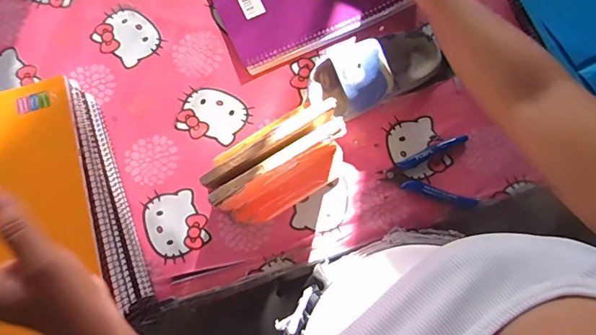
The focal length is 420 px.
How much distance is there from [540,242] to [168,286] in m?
0.40

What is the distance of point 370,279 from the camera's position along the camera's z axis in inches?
15.14

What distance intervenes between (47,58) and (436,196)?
1.758 ft

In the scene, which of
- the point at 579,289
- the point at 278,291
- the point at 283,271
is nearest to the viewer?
the point at 579,289

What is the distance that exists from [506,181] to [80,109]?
0.51 meters

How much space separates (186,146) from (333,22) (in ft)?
0.84

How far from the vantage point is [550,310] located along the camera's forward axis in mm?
223

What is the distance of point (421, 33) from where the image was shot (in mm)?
551

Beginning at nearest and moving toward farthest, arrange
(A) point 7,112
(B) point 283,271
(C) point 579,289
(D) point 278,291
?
(C) point 579,289, (A) point 7,112, (B) point 283,271, (D) point 278,291

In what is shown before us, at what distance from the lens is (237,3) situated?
569 millimetres

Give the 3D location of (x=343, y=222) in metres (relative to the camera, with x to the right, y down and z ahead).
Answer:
(0.056, 0.067, 0.521)

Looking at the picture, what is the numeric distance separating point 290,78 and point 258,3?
11.0 centimetres

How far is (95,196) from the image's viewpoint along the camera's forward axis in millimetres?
424

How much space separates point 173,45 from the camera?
56.2 cm

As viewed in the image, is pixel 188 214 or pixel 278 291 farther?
pixel 278 291

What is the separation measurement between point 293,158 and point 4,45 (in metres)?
0.43

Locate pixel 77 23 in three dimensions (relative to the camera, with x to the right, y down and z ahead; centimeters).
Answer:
(-29.7, -19.4, 56.8)

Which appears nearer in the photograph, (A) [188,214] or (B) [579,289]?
(B) [579,289]

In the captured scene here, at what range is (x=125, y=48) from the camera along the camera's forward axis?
22.15 inches

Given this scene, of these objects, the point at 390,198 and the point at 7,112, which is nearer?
the point at 7,112

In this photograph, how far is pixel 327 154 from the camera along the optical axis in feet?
1.71

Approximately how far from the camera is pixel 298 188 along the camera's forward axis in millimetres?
521

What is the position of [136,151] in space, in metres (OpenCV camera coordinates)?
(-0.205, -0.020, 0.535)
